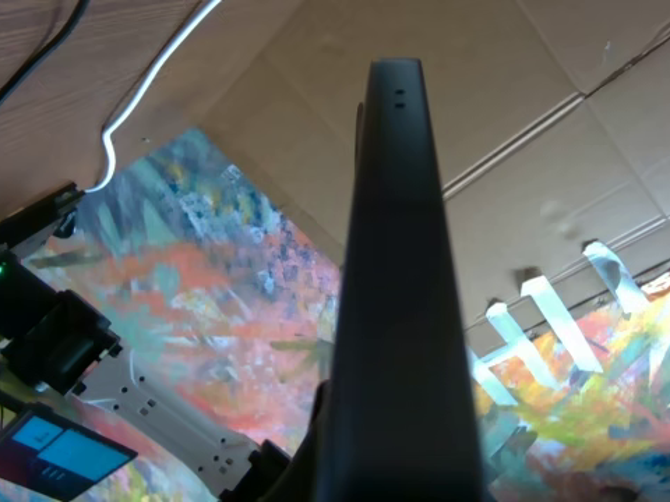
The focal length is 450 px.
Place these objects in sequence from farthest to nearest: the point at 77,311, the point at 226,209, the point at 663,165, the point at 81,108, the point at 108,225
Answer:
the point at 108,225
the point at 226,209
the point at 663,165
the point at 77,311
the point at 81,108

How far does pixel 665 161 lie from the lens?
0.802 m

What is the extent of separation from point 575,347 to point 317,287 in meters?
0.651

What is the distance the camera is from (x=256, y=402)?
1417mm

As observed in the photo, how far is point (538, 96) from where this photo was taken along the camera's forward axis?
79.4cm

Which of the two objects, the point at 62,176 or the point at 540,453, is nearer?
the point at 62,176

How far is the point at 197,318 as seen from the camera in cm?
128.0

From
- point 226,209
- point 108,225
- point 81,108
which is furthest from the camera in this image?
point 108,225

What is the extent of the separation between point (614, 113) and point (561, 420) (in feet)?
2.739

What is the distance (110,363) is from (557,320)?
3.100ft

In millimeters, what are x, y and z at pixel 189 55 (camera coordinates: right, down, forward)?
(-167, -226, 531)

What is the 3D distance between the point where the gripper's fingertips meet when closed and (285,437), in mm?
1508

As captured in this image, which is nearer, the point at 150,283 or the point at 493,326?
the point at 493,326

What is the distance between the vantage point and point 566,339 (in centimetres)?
106.0

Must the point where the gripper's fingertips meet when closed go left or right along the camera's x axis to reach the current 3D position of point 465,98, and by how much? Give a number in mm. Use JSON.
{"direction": "right", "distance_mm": 236}

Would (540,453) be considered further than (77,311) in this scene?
Yes

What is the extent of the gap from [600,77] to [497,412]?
2.908 ft

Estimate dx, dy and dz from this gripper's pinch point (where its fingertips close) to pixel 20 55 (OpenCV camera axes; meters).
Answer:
(-0.193, -0.151, 0.186)

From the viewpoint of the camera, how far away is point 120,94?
46.1cm

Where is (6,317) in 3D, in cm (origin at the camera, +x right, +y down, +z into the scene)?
(-31.5, 6.4, 45.1)

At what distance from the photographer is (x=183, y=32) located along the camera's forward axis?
443 millimetres

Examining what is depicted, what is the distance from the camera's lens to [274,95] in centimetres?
88.7

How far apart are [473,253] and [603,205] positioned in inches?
10.81

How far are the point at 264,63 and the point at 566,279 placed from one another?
2.550 ft

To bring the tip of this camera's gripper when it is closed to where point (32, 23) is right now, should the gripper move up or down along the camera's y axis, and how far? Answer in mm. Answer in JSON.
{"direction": "up", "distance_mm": 163}

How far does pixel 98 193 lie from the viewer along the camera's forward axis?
110.8 cm

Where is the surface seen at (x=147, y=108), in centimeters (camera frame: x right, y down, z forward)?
(-23.0, -17.6, 57.1)
